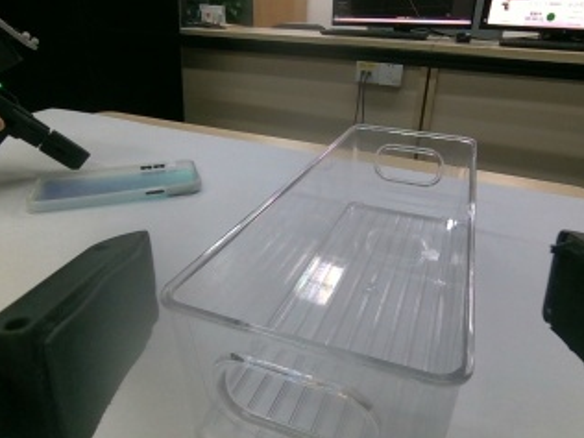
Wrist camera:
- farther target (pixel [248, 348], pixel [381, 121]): pixel [381, 121]
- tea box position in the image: not in frame
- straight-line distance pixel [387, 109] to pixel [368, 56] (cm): 43.3
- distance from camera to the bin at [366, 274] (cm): 27.4
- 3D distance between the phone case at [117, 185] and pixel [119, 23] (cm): 121.6
